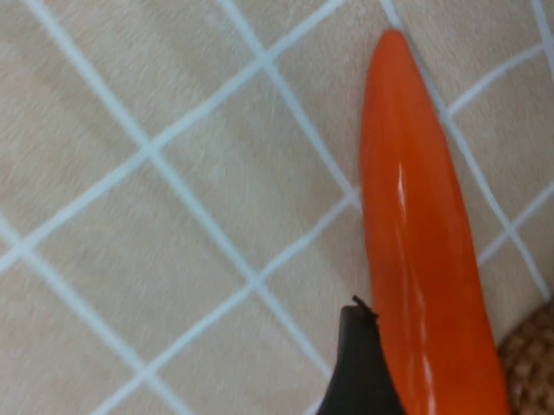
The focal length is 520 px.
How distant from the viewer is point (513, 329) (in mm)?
195

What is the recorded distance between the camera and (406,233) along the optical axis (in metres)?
0.149

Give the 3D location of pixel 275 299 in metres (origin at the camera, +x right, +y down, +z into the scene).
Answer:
(0.000, 0.029, 0.161)

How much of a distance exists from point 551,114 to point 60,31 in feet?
0.528

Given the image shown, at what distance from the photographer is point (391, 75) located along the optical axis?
148 mm

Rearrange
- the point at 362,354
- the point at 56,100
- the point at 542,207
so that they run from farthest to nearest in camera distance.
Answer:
the point at 542,207
the point at 56,100
the point at 362,354

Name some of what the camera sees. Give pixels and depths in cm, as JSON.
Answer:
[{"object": "carrot", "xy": [408, 202], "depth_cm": 14.8}]

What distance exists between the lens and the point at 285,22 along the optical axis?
14.9cm

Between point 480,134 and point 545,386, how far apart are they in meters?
0.087

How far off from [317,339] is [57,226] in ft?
0.282

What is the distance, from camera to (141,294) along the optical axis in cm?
14.7

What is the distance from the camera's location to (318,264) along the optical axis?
16.4cm

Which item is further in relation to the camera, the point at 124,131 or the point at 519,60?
the point at 519,60

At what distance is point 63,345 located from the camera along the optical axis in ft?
0.467

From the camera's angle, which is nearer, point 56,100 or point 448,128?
point 56,100

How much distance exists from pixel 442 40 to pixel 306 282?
0.289 ft

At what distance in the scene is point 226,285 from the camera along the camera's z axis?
155mm

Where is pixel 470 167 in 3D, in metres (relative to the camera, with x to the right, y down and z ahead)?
(0.066, -0.014, 0.177)
